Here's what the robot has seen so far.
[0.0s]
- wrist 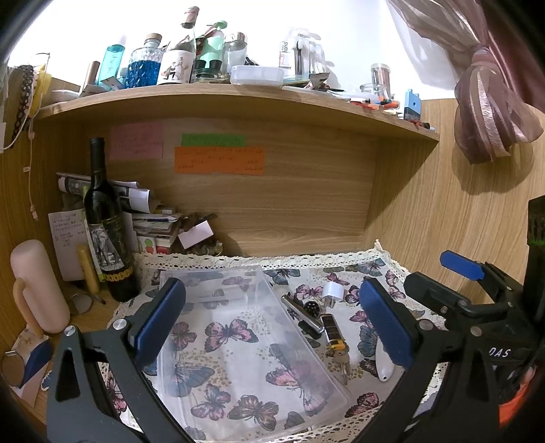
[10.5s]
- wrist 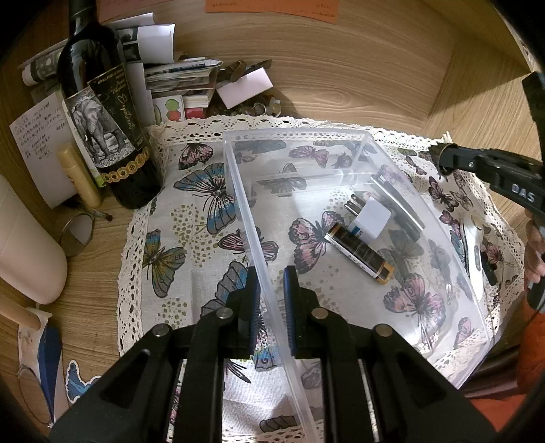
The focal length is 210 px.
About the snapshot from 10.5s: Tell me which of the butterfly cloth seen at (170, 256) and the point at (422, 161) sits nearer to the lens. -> the butterfly cloth seen at (170, 256)
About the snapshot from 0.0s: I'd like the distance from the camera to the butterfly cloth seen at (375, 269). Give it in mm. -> 482 millimeters
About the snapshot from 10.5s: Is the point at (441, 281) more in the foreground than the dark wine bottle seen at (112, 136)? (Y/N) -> N
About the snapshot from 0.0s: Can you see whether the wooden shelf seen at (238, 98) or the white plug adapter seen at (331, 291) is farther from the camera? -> the white plug adapter
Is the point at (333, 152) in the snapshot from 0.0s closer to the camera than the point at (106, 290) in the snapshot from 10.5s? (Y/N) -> N
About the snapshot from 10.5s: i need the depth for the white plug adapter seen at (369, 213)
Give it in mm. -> 189 millimeters
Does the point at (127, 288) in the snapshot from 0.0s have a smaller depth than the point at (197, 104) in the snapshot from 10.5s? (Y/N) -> N
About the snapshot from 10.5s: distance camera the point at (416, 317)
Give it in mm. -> 160 millimeters
